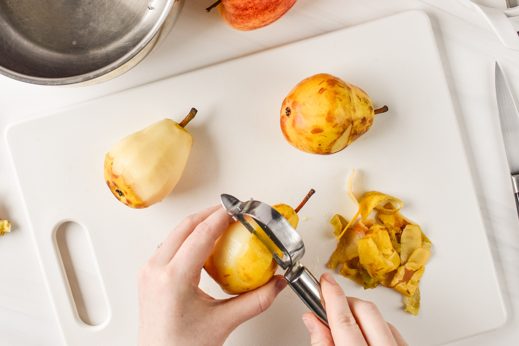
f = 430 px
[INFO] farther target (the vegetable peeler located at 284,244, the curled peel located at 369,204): the curled peel
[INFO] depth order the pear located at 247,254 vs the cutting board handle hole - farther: the cutting board handle hole
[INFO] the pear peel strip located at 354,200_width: 0.01 meters
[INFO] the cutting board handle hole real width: 0.03 meters
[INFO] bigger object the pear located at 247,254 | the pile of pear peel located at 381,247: the pile of pear peel
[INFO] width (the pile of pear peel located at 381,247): 0.08 meters
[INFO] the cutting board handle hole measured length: 0.10 meters
